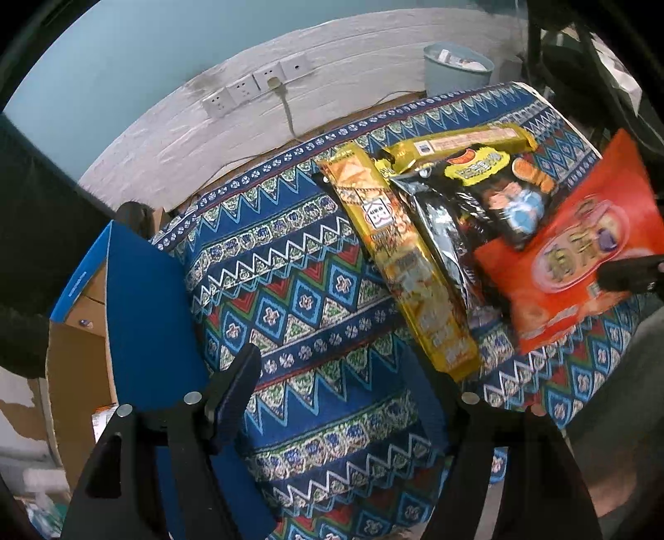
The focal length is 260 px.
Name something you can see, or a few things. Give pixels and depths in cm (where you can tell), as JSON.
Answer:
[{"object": "black bag", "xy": [490, 200], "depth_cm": 14.5}, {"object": "wall socket strip", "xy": [257, 83], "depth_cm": 56.7}, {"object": "pale bin", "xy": [457, 67]}, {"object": "patterned tablecloth", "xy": [291, 291], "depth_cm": 22.8}, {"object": "long yellow pack", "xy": [407, 266], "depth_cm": 18.1}, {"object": "blue cardboard box", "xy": [141, 316], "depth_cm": 16.5}]

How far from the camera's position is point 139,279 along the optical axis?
183 millimetres

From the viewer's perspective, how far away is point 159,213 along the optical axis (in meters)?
0.747

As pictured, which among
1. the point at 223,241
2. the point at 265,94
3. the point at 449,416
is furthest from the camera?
the point at 265,94

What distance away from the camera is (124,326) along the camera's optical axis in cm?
14.0

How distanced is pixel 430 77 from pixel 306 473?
0.966m

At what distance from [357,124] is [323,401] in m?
0.305

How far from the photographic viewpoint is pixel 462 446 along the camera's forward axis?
0.173 feet

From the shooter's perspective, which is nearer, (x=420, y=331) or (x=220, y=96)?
(x=420, y=331)

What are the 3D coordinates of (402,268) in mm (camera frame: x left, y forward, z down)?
(-53, 181, -8)

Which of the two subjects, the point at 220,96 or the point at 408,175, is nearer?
the point at 408,175

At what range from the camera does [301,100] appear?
67.7cm

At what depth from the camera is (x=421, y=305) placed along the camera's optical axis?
175mm

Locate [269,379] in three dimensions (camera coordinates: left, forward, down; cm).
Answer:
(5.0, 19.5, 8.1)

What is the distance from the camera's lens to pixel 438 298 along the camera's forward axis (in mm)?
174

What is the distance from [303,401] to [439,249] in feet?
0.517

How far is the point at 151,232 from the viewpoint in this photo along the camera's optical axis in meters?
0.697

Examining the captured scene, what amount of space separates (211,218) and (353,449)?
0.894ft
